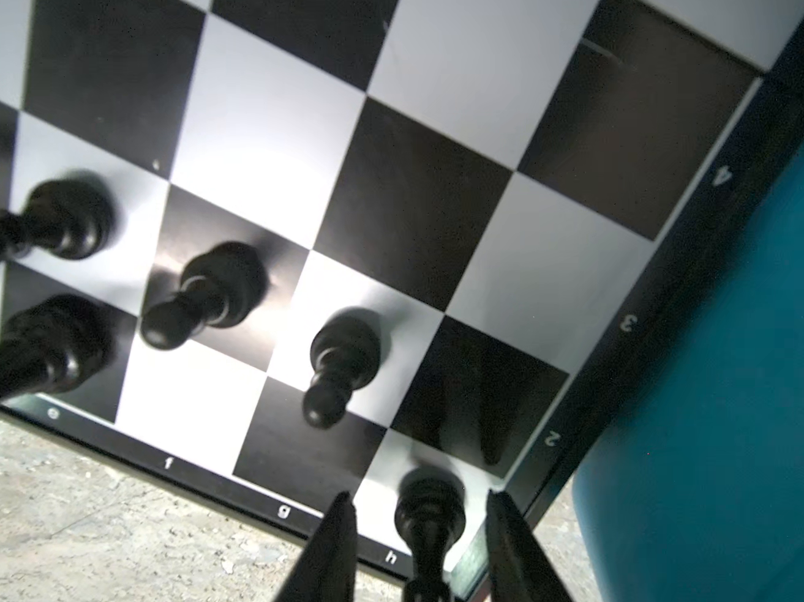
If a tool sweeps the black chessman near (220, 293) leftward in the camera image, does the black chessman get closer to the pawn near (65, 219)?
=> yes
If this photo were mirrored by mistake, on which side of the pawn would the black chessman appear, right or left?
=> left
